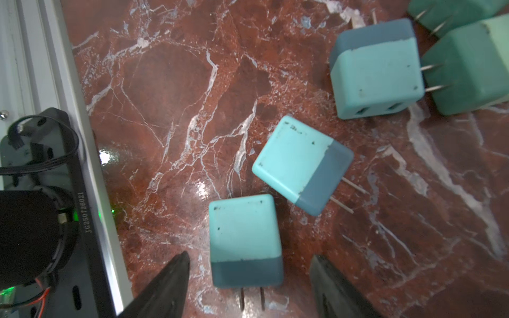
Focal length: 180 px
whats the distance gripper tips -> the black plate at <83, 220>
14.1 cm

